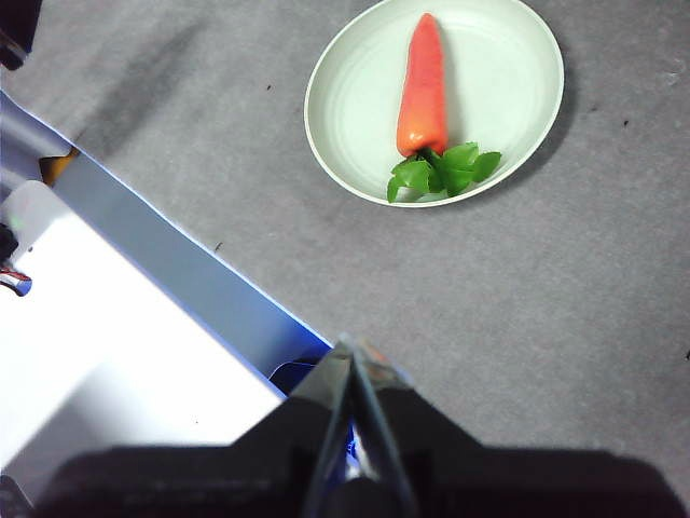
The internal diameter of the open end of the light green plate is 7.7 inches.
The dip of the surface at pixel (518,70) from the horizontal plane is 22°.
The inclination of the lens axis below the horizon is 66°.
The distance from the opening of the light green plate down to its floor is 0.9 inches.
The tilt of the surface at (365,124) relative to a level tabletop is 2°.
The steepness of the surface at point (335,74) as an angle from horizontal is 51°.
